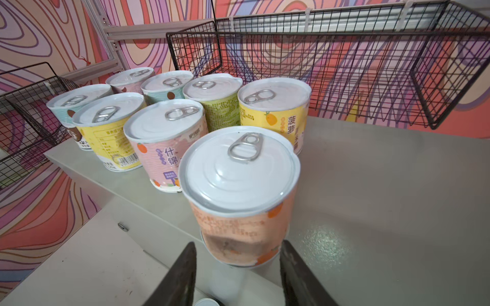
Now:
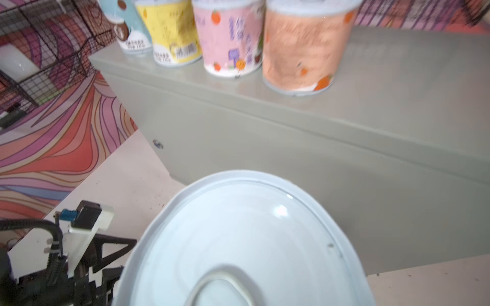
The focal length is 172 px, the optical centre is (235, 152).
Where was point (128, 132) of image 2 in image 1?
hidden
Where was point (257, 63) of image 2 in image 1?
hidden
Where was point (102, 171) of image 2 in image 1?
[72, 245]
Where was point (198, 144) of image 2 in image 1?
[156, 241]
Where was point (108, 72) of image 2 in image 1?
[63, 168]
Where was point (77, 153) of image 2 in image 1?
[50, 223]
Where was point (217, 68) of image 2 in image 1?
[157, 184]
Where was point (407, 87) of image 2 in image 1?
[365, 219]
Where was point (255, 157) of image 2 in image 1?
[211, 271]
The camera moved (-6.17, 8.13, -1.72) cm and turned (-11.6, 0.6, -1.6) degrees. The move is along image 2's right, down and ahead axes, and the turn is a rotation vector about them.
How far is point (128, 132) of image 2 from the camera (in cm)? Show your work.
Match in image 1: hidden, so can't triangulate
Estimated depth ≈ 73.3 cm
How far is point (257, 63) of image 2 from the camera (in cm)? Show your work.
Match in image 1: hidden, so can't triangulate
Estimated depth ≈ 19.7 cm
